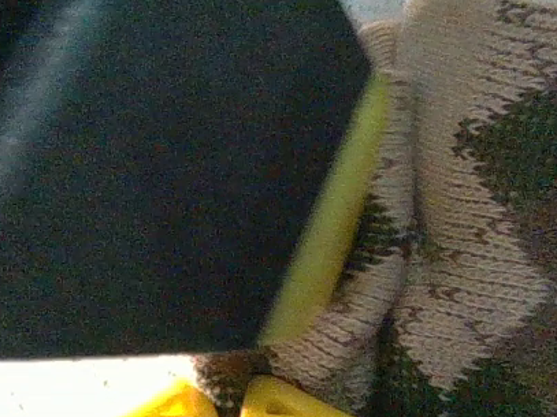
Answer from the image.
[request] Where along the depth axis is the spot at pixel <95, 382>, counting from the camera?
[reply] 14.5 cm
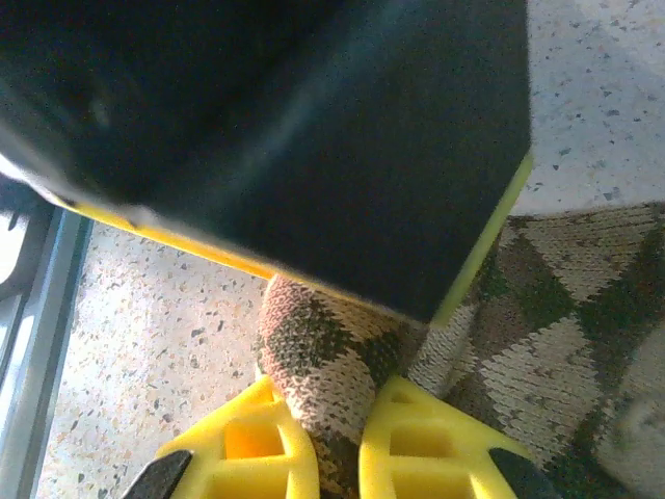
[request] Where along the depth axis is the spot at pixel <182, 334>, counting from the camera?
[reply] 15.0 cm
